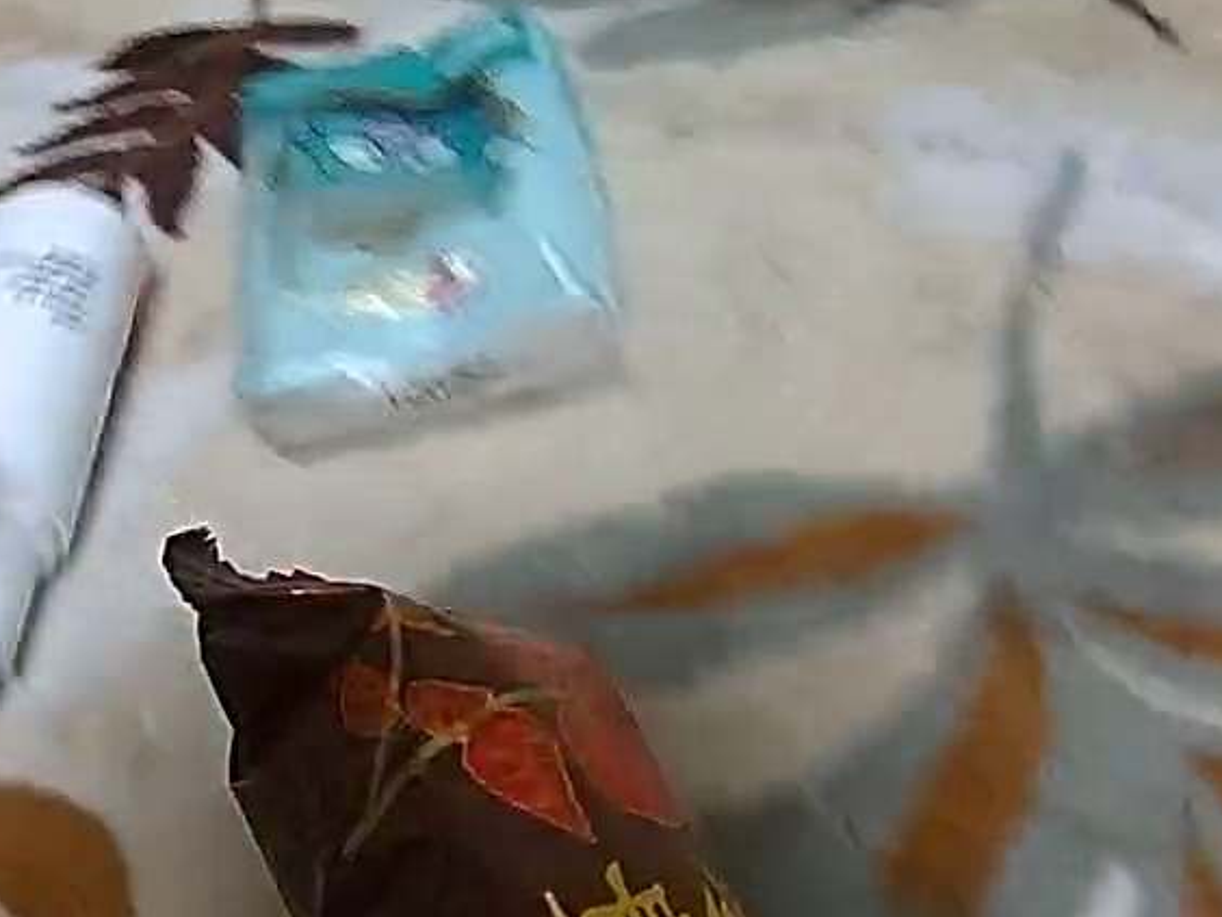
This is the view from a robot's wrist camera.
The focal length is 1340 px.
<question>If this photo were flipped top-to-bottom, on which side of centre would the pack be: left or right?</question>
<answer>left</answer>
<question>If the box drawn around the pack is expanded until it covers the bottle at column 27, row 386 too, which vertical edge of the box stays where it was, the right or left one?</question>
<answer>right</answer>
